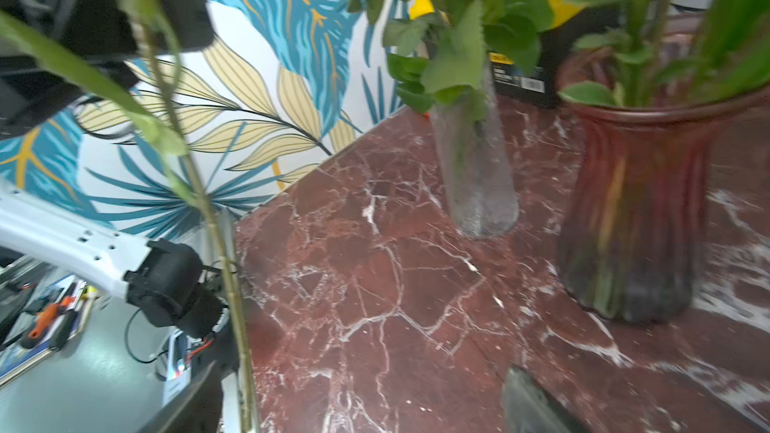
1. Which horizontal side of the robot's hand does the vase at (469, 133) occupy in the photo?
Right.
2. To land on the big leaf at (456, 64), should the vase move up or down on screen?
Up.
3. Does 6 inches of forward motion undershoot the vase, in terms of where the gripper's fingertips end up? (Y/N)
Y.
4. Hey, is the big leaf off to the left of your fingertips? (Y/N)
N.
5. The vase is fixed. To meet it, should the big leaf go farther from the camera or closer to the camera? Reply with one of those two words.
Farther.
